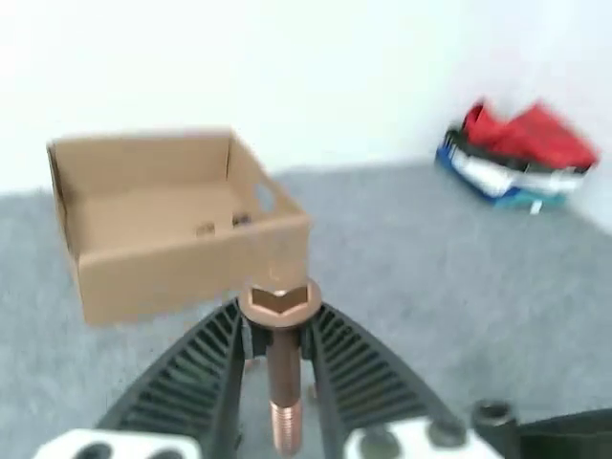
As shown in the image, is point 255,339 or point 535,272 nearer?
point 255,339

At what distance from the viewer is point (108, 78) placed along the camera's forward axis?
1.450ft

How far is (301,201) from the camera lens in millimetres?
546

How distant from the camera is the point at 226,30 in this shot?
0.470 m

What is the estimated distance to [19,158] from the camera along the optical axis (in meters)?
0.443

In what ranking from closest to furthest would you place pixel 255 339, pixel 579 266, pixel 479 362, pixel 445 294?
pixel 255 339
pixel 479 362
pixel 445 294
pixel 579 266

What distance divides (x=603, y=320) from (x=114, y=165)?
547 millimetres

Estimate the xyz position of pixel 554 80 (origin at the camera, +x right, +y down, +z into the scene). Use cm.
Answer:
(39.8, -23.9, 69.1)

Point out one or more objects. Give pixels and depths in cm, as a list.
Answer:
- bolt (280, 367): 12.6 cm

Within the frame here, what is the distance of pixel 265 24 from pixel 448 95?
1.085 ft

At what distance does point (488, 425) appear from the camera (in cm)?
17.6

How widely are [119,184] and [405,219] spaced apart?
345mm

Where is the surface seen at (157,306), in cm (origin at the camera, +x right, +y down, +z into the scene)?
(-11.9, 6.1, 34.8)

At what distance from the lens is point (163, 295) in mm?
343

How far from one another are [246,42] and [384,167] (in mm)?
296

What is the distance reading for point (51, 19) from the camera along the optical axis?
39.1 cm

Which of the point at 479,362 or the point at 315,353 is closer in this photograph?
the point at 315,353

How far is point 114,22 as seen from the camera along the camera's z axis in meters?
0.417
